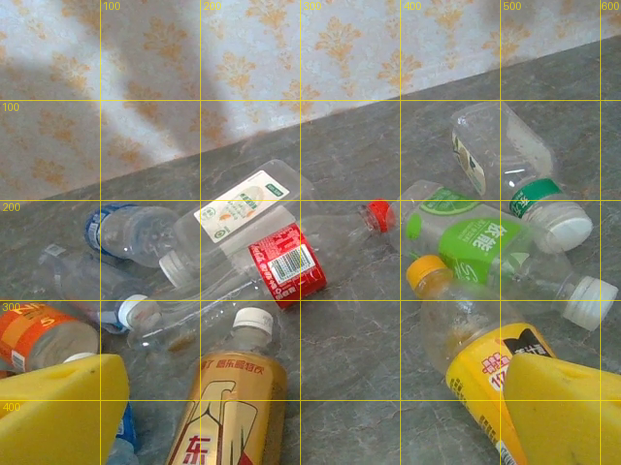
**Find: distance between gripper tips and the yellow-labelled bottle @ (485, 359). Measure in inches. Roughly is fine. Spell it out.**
Six inches

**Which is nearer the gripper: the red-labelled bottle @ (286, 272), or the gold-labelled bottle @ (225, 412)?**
The gold-labelled bottle

